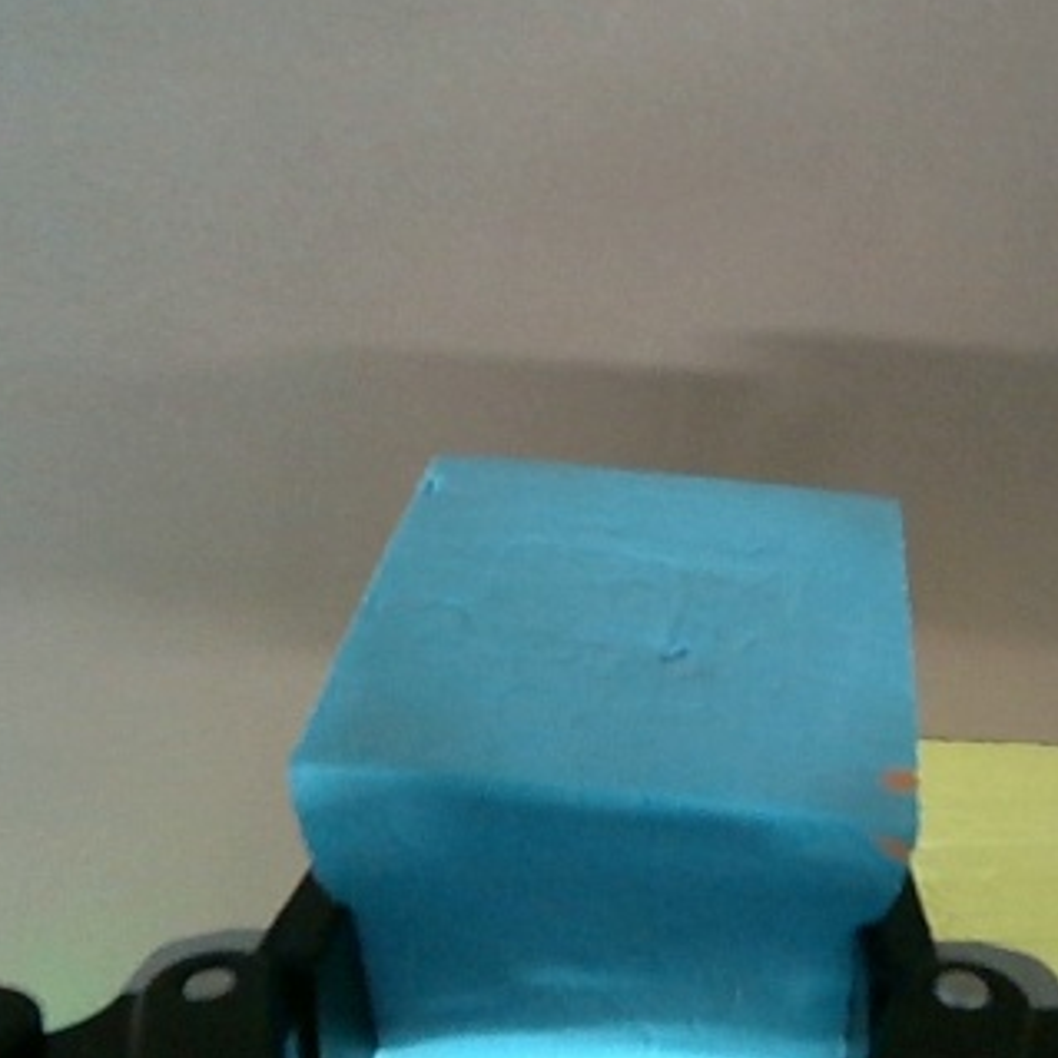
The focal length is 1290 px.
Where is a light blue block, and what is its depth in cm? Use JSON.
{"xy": [605, 761], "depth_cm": 12.4}
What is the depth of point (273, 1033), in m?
0.11
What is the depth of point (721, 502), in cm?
16.6
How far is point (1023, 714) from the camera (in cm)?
25.8
